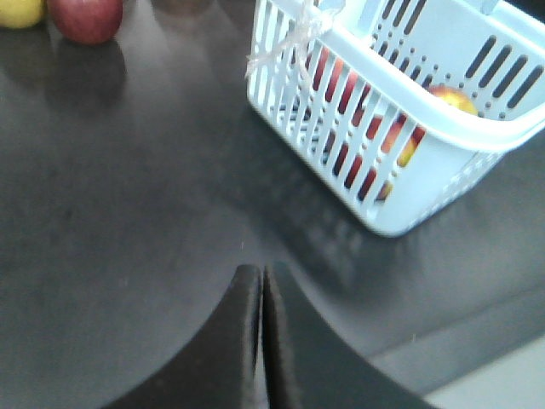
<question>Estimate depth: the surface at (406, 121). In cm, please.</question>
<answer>I'd estimate 28.3 cm.</answer>
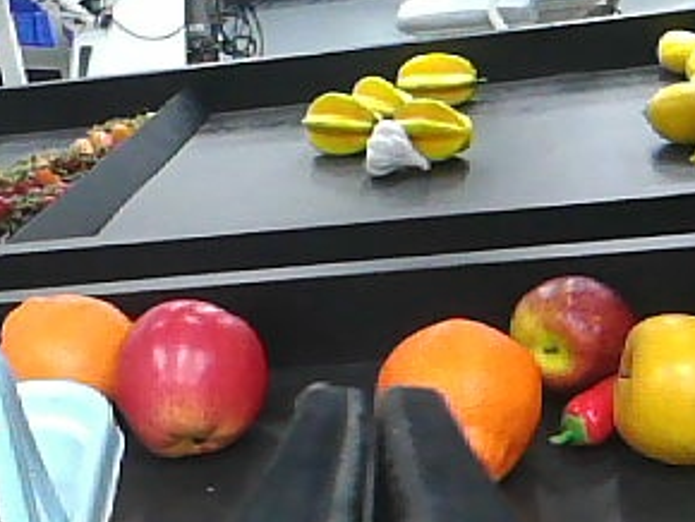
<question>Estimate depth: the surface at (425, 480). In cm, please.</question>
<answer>I'd estimate 9.6 cm.</answer>
